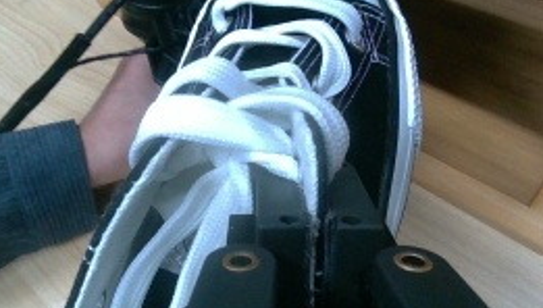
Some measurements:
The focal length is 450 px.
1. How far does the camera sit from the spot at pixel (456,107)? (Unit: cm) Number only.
34.3
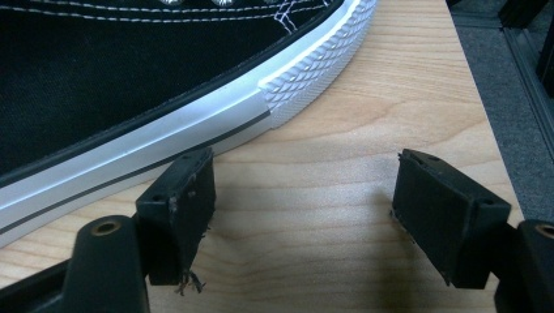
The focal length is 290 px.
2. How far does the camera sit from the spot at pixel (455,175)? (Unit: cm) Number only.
7.3
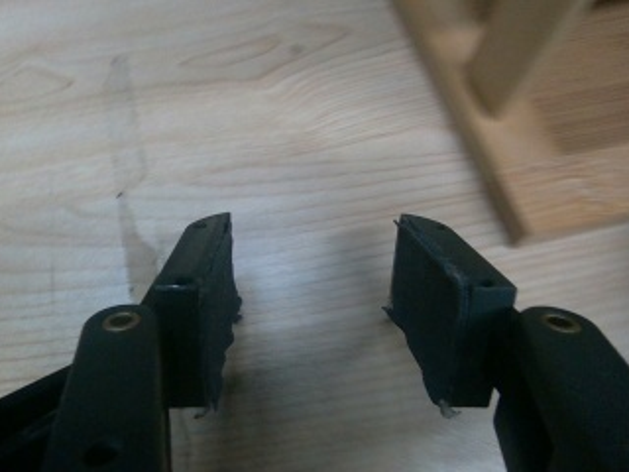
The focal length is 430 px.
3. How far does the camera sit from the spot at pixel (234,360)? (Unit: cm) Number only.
10.6
